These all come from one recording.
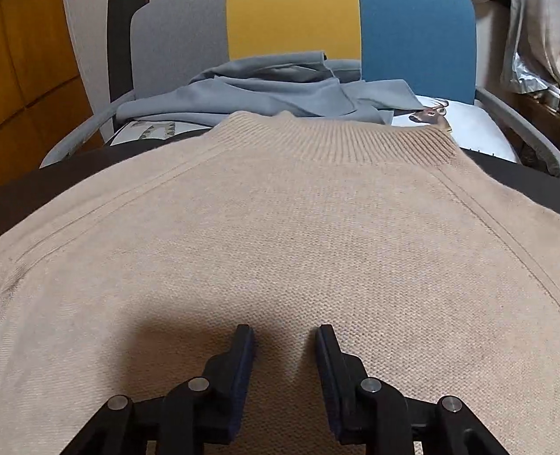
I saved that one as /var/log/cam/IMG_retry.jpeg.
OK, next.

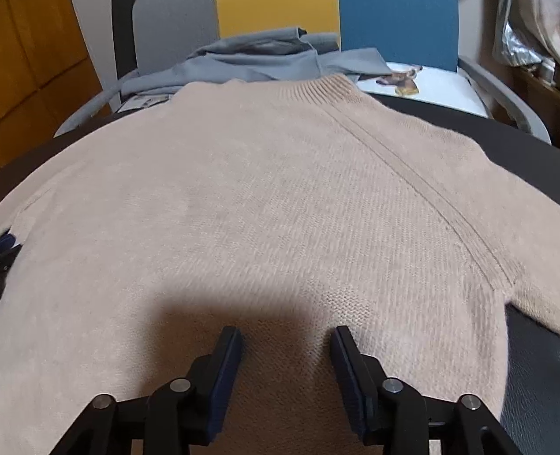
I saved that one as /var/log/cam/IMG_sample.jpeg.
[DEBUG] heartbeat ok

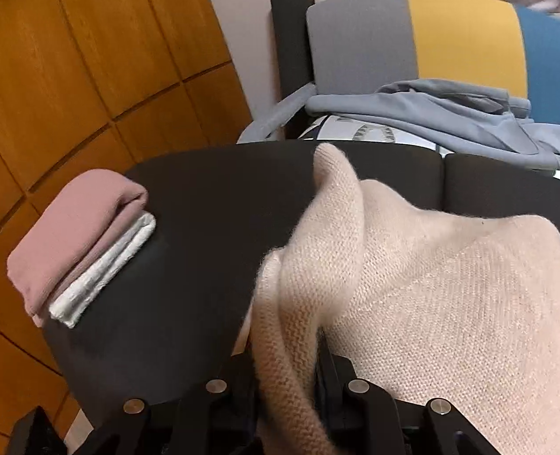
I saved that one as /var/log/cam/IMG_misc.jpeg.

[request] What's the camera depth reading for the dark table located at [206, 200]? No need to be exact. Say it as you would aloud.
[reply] forty-three centimetres
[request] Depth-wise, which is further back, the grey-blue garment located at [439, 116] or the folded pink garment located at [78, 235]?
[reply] the grey-blue garment
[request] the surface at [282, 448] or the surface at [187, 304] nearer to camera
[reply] the surface at [282, 448]
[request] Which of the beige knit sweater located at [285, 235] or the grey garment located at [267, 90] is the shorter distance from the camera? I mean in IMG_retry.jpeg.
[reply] the beige knit sweater
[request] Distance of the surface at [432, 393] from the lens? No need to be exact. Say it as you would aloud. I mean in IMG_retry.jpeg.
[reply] nine centimetres
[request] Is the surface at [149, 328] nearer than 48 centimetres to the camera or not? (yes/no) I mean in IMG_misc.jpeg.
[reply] yes
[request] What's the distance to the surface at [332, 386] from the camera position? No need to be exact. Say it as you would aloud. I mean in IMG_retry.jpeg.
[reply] seven centimetres
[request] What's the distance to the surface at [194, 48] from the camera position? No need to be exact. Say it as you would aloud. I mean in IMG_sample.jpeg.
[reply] seventy-five centimetres
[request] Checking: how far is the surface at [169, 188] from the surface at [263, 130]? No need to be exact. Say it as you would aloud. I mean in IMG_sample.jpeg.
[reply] ten centimetres
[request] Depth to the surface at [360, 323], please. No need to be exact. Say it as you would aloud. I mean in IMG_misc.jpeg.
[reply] eleven centimetres
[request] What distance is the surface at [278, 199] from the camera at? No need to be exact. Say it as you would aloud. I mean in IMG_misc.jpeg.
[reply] thirty-seven centimetres
